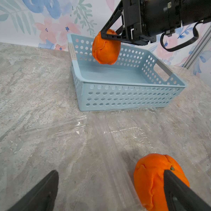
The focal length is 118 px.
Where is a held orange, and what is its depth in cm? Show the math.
Pixel: (105, 49)
Edges: (92, 44), (117, 56)
Apparent span = sqrt((117 - 92)**2 + (56 - 44)**2) = 28 px
Real span ~ 6.6 cm
Depth = focal length * real span / apparent span = 118 * 6.6 / 28 = 27.8 cm
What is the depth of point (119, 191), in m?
0.185
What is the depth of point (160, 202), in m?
0.141
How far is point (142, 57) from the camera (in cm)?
45.7
